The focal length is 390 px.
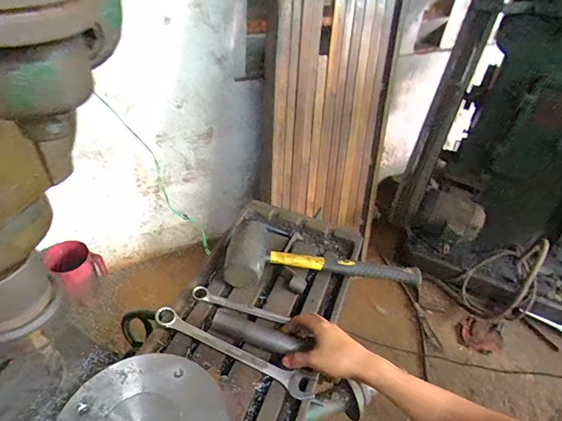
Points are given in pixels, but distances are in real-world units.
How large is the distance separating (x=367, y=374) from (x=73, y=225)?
1452mm

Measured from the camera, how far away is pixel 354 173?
1596mm

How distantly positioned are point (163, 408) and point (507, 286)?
1.904 m

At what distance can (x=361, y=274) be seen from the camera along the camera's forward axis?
2.329ft

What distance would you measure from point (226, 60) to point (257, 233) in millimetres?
956

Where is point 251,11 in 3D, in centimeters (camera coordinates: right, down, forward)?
(-10.4, -69.9, 138.3)

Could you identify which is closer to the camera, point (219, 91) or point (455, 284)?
point (219, 91)

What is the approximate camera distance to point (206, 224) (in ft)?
6.258

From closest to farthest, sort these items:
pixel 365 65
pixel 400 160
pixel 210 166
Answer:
pixel 365 65, pixel 210 166, pixel 400 160

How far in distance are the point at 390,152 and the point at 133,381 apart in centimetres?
214.6

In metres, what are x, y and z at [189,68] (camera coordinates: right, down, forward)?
(-0.329, -0.509, 1.410)

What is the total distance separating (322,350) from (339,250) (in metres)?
0.332

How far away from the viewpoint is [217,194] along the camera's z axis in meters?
1.849

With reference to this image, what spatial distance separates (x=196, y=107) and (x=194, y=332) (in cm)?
109.3

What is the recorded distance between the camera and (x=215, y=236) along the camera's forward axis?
194.8 centimetres

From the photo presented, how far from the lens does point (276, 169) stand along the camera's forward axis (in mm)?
1502

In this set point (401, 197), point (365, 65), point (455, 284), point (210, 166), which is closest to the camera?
point (365, 65)

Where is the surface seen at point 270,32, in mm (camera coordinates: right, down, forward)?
(-37, -606, 1342)

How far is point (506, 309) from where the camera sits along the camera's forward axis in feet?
5.965

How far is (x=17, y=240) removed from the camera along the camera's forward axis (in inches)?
7.80

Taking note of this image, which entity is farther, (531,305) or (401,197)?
(401,197)

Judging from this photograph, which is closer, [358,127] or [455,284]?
[358,127]

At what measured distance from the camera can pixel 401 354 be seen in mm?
1594
